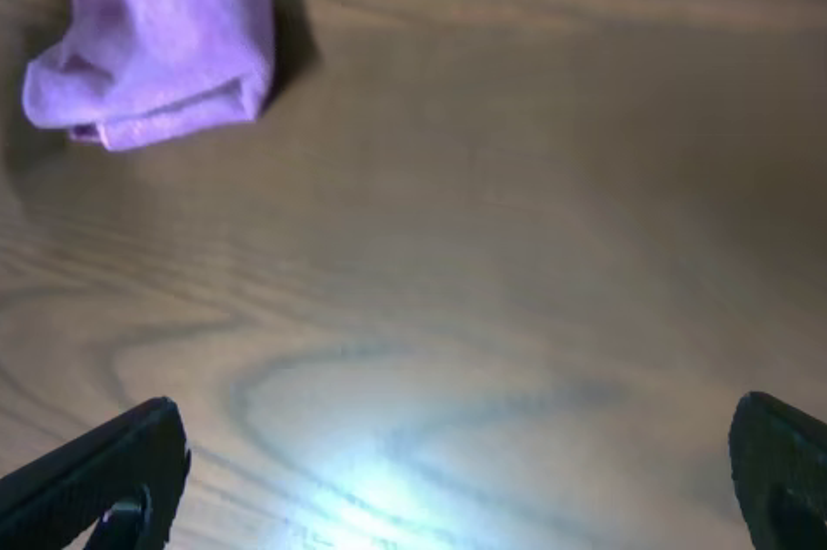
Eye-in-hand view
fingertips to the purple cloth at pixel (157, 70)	305 mm
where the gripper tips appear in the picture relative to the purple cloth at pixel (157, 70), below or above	below
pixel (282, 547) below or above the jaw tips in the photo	below
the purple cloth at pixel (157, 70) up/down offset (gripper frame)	up: 24 mm
